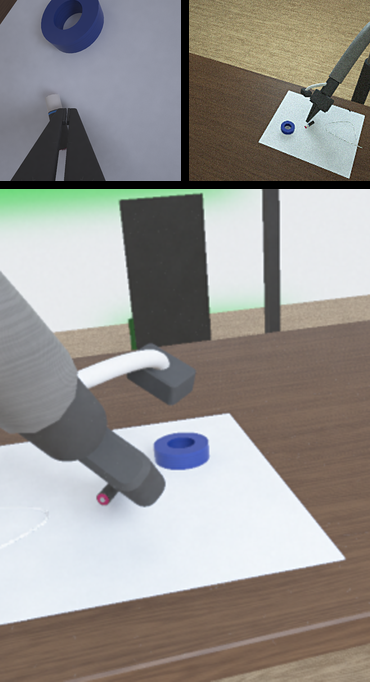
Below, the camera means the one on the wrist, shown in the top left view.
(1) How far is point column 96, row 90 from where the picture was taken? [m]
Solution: 0.133 metres.
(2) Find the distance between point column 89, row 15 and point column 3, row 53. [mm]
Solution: 134 millimetres.
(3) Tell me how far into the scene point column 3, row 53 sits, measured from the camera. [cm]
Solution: 18.8 centimetres.
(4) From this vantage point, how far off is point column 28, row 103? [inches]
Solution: 6.2 inches.
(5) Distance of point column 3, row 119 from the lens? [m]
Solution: 0.165 metres.
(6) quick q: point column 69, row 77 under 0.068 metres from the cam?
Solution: No.
